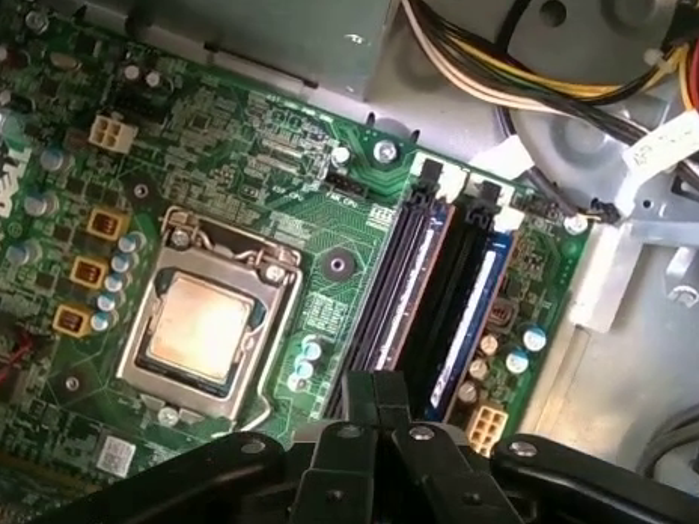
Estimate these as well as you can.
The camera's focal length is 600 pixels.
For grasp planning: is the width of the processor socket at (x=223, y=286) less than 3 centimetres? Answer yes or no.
no
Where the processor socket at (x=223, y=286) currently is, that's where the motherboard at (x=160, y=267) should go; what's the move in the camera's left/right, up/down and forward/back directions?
right by 2.2 centimetres; down by 0.7 centimetres; back by 0.1 centimetres
